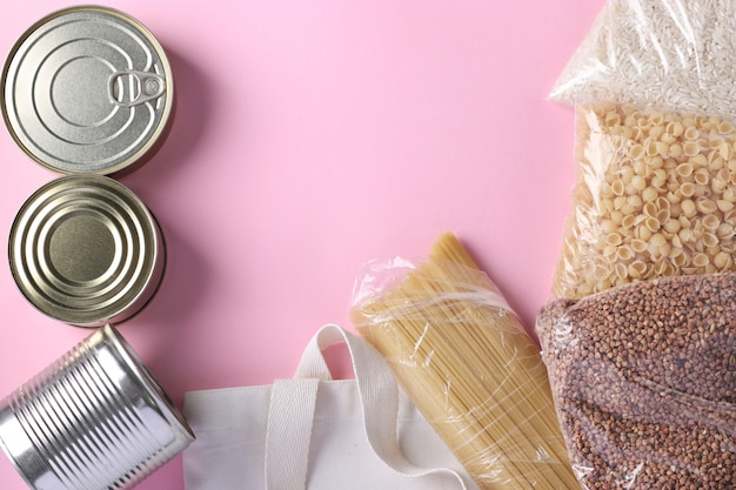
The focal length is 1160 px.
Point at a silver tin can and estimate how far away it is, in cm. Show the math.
Pixel: (86, 250)
Edges: (18, 213), (155, 290)
Apparent size = √((155 − 18)² + (290 − 213)²) = 157 px
Real size ≈ 7.6 cm
Distance = focal length × real size / apparent size = 1160 × 7.6 / 157 = 56.2 cm
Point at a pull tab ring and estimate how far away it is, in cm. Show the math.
Pixel: (138, 87)
Edges: (107, 89), (165, 85)
Apparent size = √((165 − 107)² + (89 − 85)²) = 58 px
Real size ≈ 2.8 cm
Distance = focal length × real size / apparent size = 1160 × 2.8 / 58 = 56.0 cm
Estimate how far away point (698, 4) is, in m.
0.540
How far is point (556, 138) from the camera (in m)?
0.601
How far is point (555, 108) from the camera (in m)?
0.600
